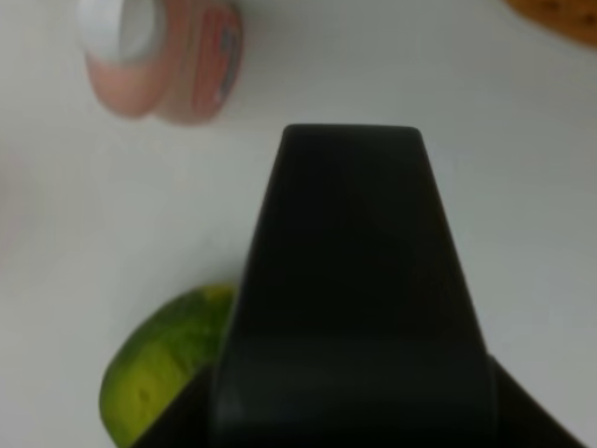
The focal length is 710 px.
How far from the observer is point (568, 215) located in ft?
1.024

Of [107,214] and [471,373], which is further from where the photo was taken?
[107,214]

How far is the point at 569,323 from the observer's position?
317mm

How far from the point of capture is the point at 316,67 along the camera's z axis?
0.315 meters

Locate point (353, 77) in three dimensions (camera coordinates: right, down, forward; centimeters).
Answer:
(2.4, -6.5, 31.4)

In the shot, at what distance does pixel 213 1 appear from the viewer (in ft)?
0.914

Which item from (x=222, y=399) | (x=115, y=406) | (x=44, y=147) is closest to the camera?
(x=222, y=399)

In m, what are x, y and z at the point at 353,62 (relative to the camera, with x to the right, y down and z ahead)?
(0.024, -0.071, 0.313)

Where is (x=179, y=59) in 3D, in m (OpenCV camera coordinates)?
(-0.041, -0.056, 0.245)

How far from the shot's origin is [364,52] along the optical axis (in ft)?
1.024

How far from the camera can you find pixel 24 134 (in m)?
0.333

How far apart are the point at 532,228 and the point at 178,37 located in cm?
17.6

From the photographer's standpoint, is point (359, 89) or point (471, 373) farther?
point (359, 89)

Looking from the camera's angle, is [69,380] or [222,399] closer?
[222,399]

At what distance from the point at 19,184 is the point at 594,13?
255mm

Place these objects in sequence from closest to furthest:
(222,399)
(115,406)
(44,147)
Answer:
(222,399) → (115,406) → (44,147)

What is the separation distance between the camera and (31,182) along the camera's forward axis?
0.335 metres

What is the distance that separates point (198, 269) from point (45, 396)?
0.316 feet

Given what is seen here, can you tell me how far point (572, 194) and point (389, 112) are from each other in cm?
8.9

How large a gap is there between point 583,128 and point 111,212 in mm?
216

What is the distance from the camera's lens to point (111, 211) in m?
0.333

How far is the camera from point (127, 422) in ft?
0.900

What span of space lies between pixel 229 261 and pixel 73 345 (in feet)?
0.278
